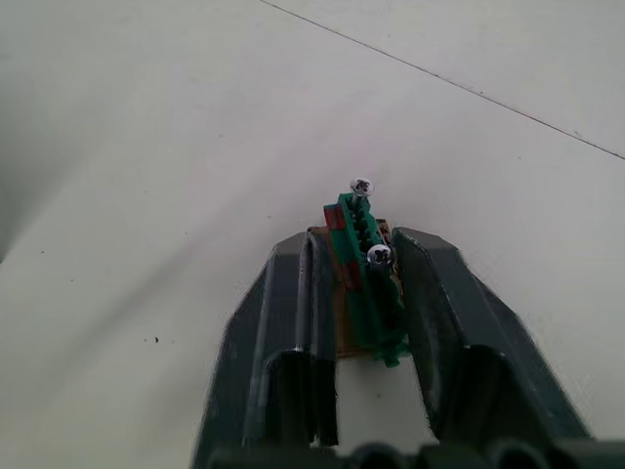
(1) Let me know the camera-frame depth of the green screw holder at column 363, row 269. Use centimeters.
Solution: 9.7 cm
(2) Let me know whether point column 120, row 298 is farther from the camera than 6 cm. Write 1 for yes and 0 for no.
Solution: 1
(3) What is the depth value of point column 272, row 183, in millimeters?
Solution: 144 mm
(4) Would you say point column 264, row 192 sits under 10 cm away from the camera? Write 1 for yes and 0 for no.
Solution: 0
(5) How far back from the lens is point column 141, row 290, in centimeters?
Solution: 12.2 cm
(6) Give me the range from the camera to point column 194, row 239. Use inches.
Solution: 5.2 in
